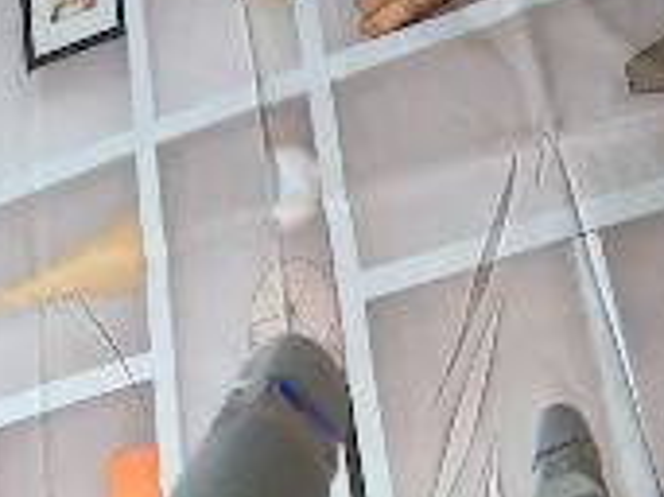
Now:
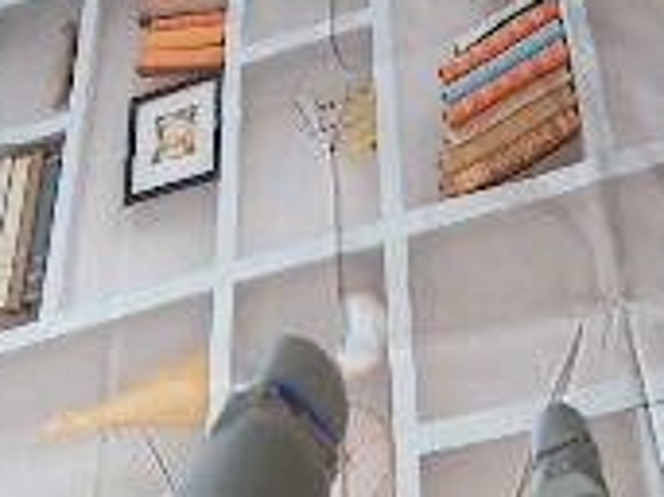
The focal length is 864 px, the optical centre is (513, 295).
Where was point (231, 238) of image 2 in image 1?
[147, 97]
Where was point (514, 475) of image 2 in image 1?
[458, 312]
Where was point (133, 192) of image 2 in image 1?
[36, 55]
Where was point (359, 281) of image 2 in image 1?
[285, 132]
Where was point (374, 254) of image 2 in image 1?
[299, 103]
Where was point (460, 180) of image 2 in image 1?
[381, 18]
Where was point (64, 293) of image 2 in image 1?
out of view
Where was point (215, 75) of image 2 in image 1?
out of view
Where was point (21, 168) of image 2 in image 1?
out of view
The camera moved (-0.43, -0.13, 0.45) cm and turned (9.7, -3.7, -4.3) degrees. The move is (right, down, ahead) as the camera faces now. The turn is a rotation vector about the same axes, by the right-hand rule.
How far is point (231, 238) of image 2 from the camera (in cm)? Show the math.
Match in image 1: (147, 97)
Lens distortion: small, but non-square pixels can throw off triangulation
Estimated depth: about 66.6 cm
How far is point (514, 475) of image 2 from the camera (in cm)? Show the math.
Match in image 1: (458, 312)
Lens distortion: small, but non-square pixels can throw off triangulation
Estimated depth: about 51.9 cm
